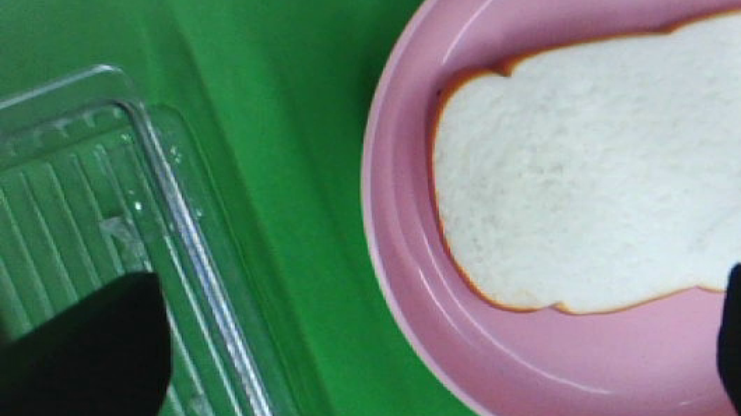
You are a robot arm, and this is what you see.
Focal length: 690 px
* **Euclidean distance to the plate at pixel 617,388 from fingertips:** 18.8 cm
